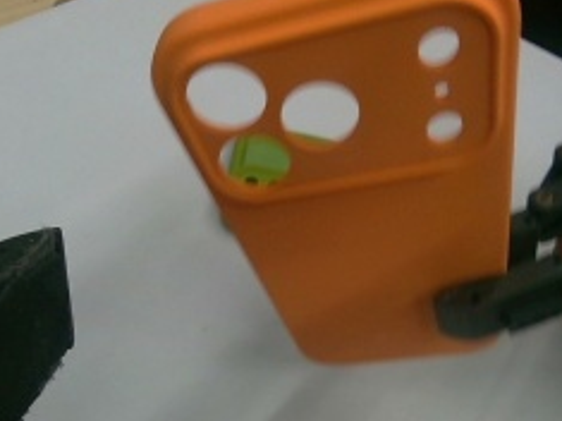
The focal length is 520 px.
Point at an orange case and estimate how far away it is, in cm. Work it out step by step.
Location: (357, 187)
Opposite edges: (221, 210), (513, 127)
Apparent size = √((513 − 221)² + (210 − 127)²) = 304 px
Actual size ≈ 7.0 cm
Distance = focal length × actual size ÷ apparent size = 520 × 7.0 ÷ 304 = 12.0 cm
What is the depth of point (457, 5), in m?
0.092
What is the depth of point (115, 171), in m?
0.284
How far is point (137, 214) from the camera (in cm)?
26.9
